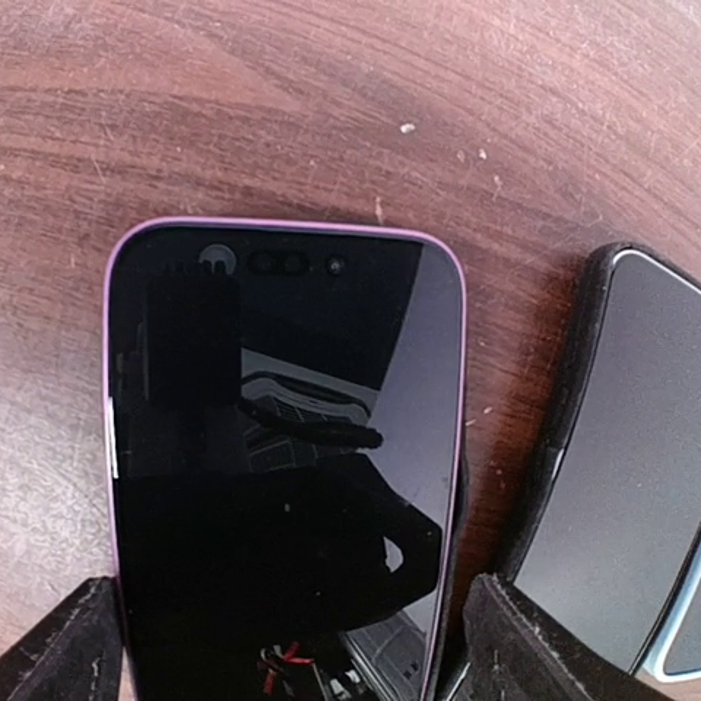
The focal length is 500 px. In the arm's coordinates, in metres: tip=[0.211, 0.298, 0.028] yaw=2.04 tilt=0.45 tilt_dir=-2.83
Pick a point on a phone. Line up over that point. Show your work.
Phone: at (282, 358)
Going straight down, the gripper lands at: (299, 606)
Gap right in the image ~ -0.002 m
Gap up in the image ~ 0.053 m
Image right, in the arm's axes = (cos(yaw), sin(yaw)) = (cos(2.04), sin(2.04)) = (-0.452, 0.892)
Image up, in the arm's axes = (-sin(yaw), cos(yaw)) = (-0.892, -0.452)
Move = gap right * image right + gap up * image up = -0.002 * (-0.452, 0.892) + 0.053 * (-0.892, -0.452) = (-0.046, -0.026) m
Target = tip + move = (0.211, 0.298) + (-0.046, -0.026) = (0.165, 0.272) m
Length of the move = sqrt((-0.046)**2 + (-0.026)**2) = 0.053 m
Lined up before moving (within 0.02 m)? 0.053 >= 0.02, so no
